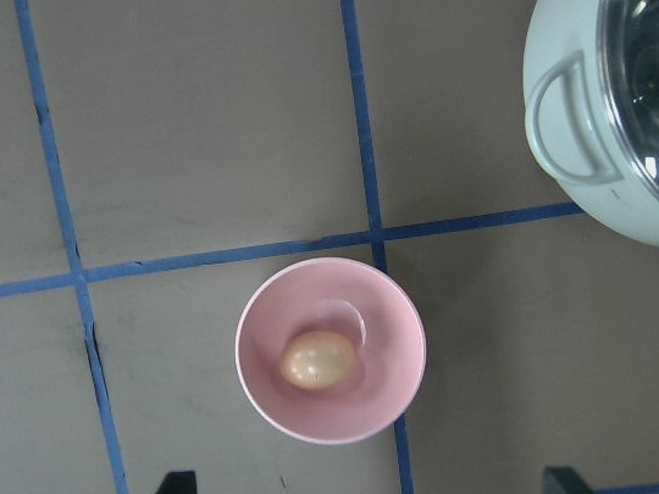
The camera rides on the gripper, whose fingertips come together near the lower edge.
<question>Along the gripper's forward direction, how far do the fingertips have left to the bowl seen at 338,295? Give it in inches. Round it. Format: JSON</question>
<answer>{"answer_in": 11}</answer>
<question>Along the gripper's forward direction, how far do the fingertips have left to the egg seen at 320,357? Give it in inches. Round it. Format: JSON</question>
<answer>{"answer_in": 10}</answer>
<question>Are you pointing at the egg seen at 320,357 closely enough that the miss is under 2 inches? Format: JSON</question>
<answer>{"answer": true}</answer>
